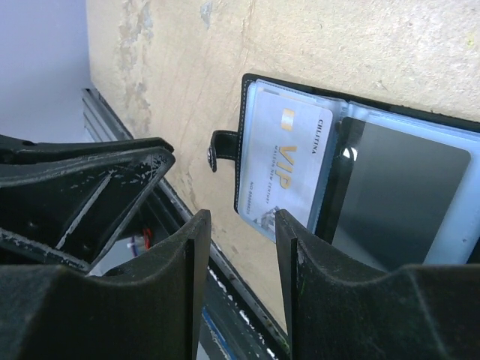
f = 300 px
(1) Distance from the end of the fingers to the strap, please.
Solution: approx 7.5 cm
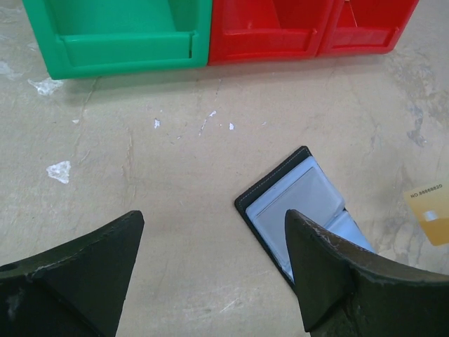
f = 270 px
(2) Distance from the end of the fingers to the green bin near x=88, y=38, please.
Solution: approx 14.7 cm
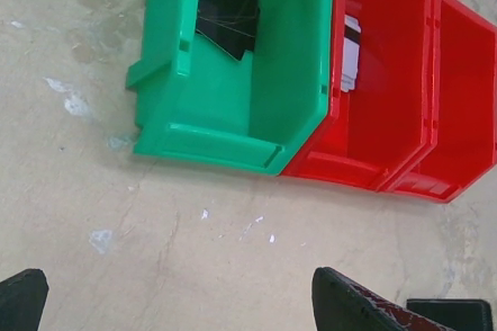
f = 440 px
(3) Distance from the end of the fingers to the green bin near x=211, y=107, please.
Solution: approx 22.5 cm
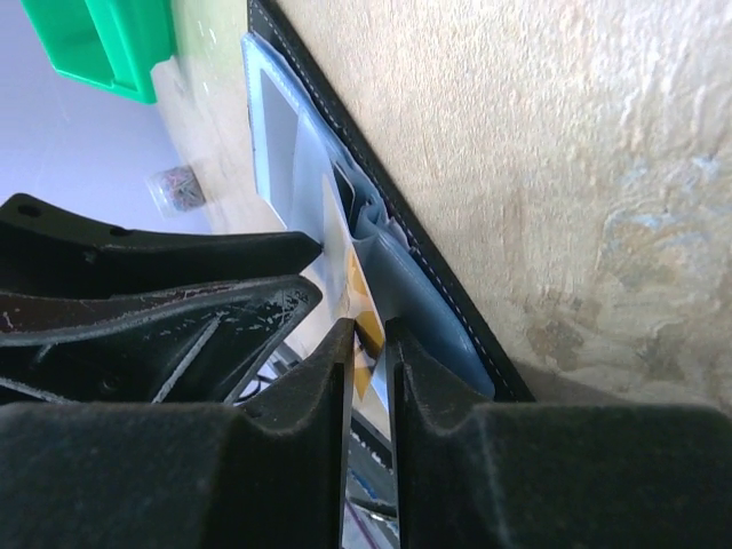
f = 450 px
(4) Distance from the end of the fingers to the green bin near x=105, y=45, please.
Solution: approx 26.5 cm
